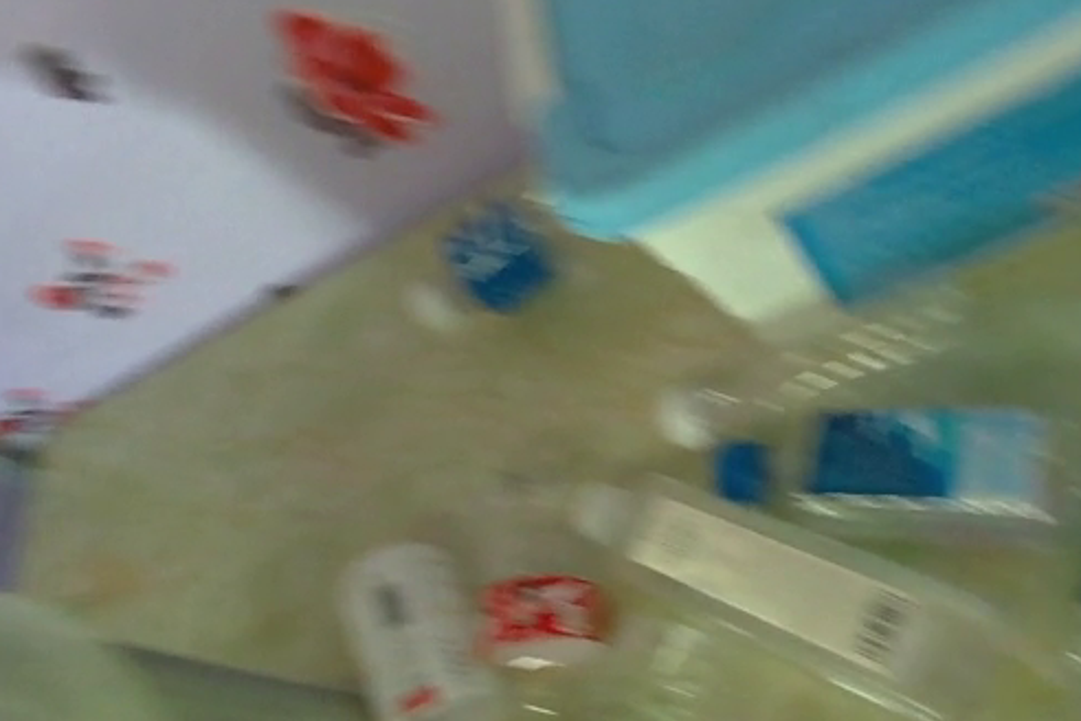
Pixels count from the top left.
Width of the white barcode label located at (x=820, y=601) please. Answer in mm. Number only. 34
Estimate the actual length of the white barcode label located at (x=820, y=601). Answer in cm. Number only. 13.7
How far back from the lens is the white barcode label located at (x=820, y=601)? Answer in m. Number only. 0.350
